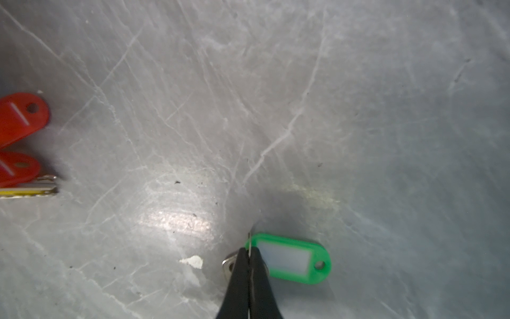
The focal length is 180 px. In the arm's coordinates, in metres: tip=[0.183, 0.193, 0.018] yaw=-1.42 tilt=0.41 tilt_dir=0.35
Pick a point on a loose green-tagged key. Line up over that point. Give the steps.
Loose green-tagged key: pixel (292, 259)
Spot straight below the gripper: (247, 248)
Gap right in the image ≈ 0.025 m
Gap up in the image ≈ -0.005 m
Image right, in the arm's axes = (cos(yaw), sin(yaw)) = (cos(-1.42), sin(-1.42)) = (0.150, -0.989)
Image up, in the arm's axes = (-sin(yaw), cos(yaw)) = (0.989, 0.150)
Move = gap right × image right + gap up × image up = 0.025 × (0.150, -0.989) + (-0.005) × (0.989, 0.150) = (-0.001, -0.025) m
Target = tip + move = (0.183, 0.193) + (-0.001, -0.025) = (0.182, 0.168) m
Length of the move = √((-0.001)² + (-0.025)²) = 0.025 m
Lined up already (within 0.02 m)? 0.025 ≥ 0.02, so no
